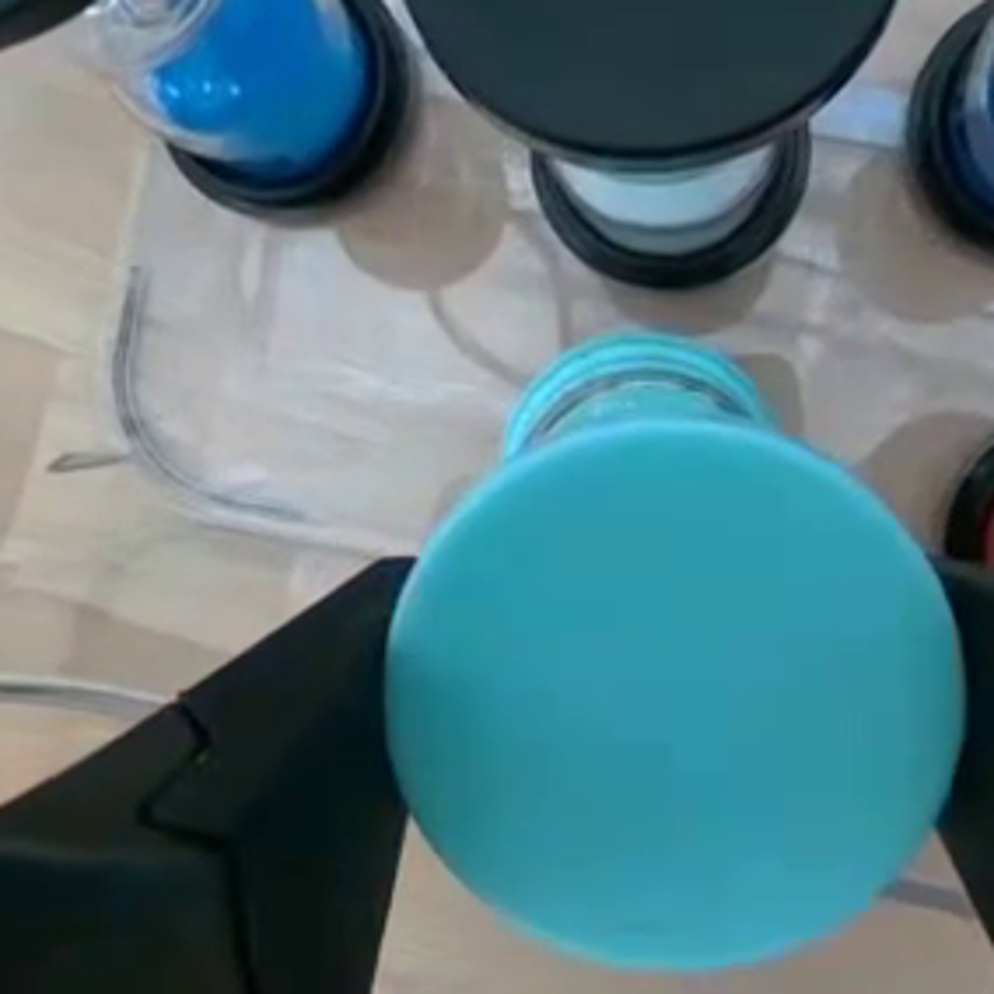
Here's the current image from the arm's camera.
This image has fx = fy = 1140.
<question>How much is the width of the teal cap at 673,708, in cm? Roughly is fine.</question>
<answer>4 cm</answer>
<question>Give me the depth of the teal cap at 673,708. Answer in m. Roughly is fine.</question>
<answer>0.08 m</answer>
